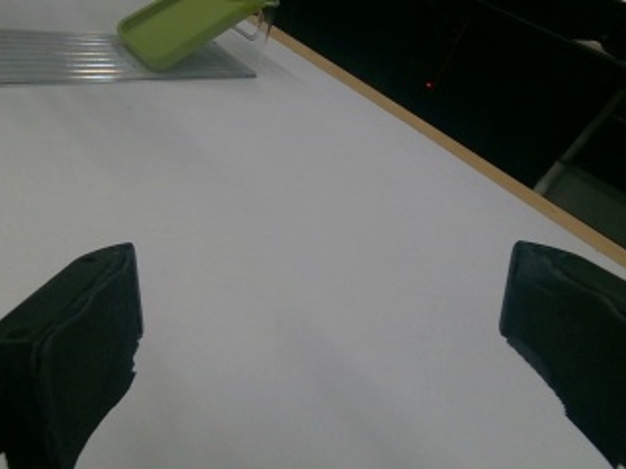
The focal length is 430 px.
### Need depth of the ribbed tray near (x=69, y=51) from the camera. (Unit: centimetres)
34 centimetres.

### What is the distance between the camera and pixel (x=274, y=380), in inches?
7 inches.

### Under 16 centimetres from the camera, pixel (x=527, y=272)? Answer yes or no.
Yes.

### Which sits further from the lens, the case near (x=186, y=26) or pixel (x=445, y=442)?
The case near (x=186, y=26).

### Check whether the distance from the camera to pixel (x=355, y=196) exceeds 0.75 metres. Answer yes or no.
No.

